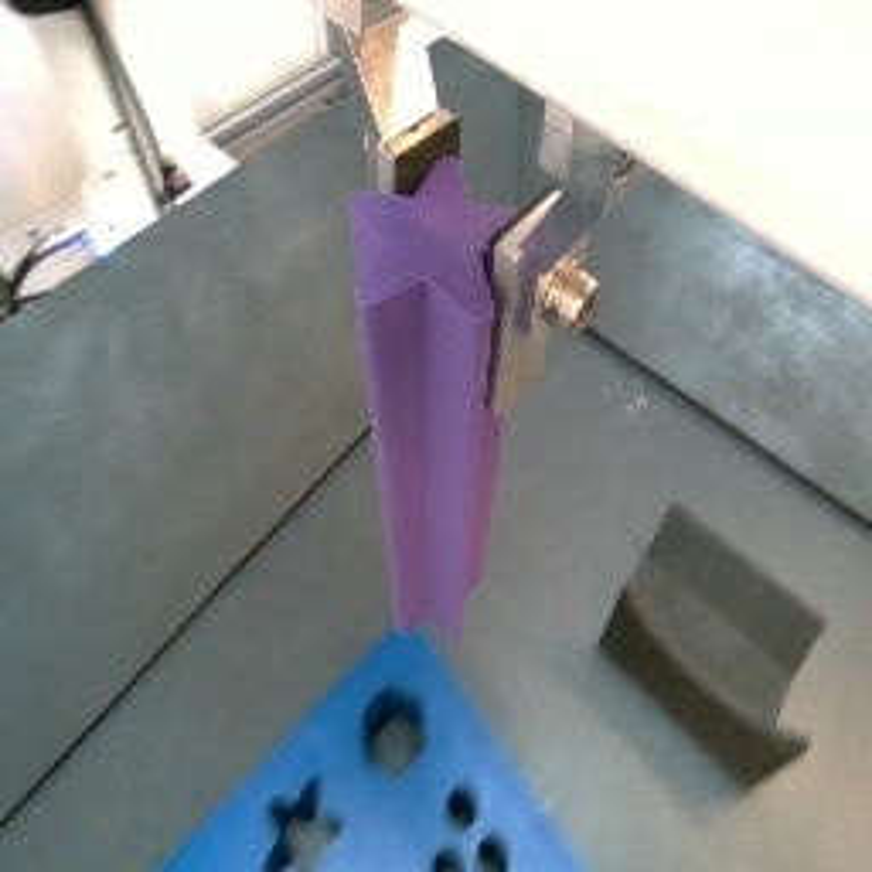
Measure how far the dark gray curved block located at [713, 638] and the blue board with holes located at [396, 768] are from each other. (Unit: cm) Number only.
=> 25.0
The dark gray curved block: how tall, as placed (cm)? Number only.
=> 6.5
